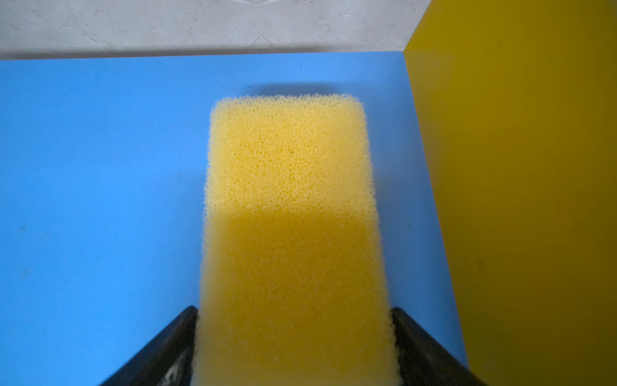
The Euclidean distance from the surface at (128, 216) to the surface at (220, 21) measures twenty-five centimetres.
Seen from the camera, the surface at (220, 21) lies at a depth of twenty-six centimetres.
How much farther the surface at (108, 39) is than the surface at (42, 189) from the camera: sixteen centimetres.
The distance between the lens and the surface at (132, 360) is seven centimetres.
